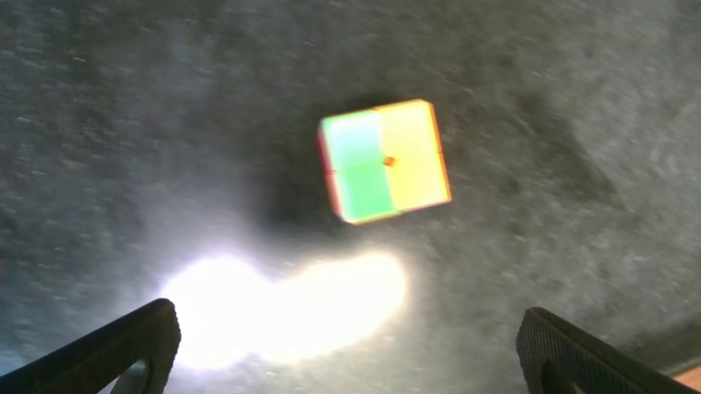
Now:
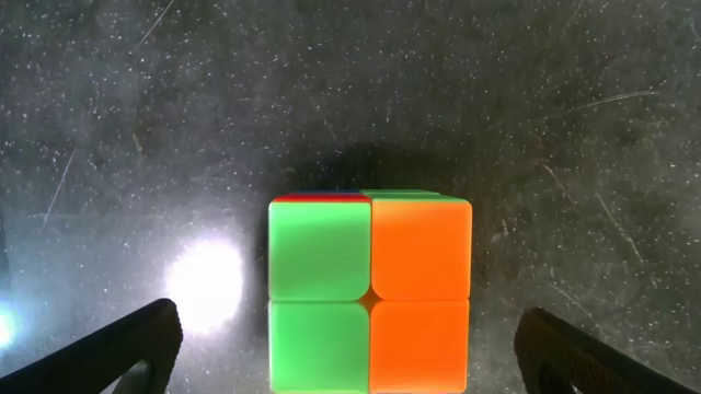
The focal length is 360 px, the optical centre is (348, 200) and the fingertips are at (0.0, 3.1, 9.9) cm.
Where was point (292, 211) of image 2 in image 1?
[336, 121]
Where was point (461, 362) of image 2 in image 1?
[441, 182]
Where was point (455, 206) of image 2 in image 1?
[418, 102]
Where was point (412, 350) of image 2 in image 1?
[414, 182]
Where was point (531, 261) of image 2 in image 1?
[471, 147]
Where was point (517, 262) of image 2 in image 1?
[463, 149]
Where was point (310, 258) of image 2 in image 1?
[350, 144]
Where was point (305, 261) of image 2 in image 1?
[347, 146]
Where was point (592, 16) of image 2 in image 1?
out of view
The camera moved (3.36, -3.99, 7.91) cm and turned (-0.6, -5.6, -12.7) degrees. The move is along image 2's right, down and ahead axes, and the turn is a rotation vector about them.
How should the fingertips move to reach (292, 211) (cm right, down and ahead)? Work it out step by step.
In image 1: (336, 121)
Lens distortion: small
Corrected for the turn = (336, 121) rotated by (0.6, 5.6, 12.7) degrees = (389, 120)
Parallax in x = 389 - 292 = 97 px
Pixels from centre = 389 - 348 = 41 px
Depth = (focal length · move right - pixels from centre · move ahead) / parallax = (360 · 3.36 - 41 · 7.91) / 97 = (1209.6 - 324.31) / 97 = 885.29 / 97 = 9.1 cm
Right of the camera = (x - centre x) · depth / focal length = (292 - 348) · 9.1 / 360 = -1.4 cm
Down from the camera = (y - centre y) · depth / focal length = (211 - 200) · 9.1 / 360 = 0.3 cm
Offset = (right, down, depth) - fingertips = (-1.4, 0.3, 9.1) - (0.0, 3.1, 9.9) = (-1.4, -2.8, -0.8) cm
Between the fingers? no
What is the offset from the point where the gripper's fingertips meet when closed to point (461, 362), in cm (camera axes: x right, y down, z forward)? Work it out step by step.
In image 1: (441, 182)
Lens distortion: small
Corrected for the turn = (441, 182) rotated by (0.6, 5.6, 12.7) degrees = (482, 203)
Parallax in y = 203 - 362 = -159 px
Pixels from centre = 203 - 200 = 3 px
Depth = (focal length · move down - pixels from centre · move ahead) / parallax = (360 · (-3.99) - 3 · 7.91) / (-159) = (-1436.4 - 23.73) / (-159) = -1460.13 / (-159) = 9.2 cm
Right of the camera = (x - centre x) · depth / focal length = (461 - 348) · 9.2 / 360 = 2.9 cm
Down from the camera = (y - centre y) · depth / focal length = (362 - 200) · 9.2 / 360 = 4.1 cm
Offset = (right, down, depth) - fingertips = (2.9, 4.1, 9.2) - (0.0, 3.1, 9.9) = (2.9, 1.0, -0.7) cm
Between the fingers? maybe
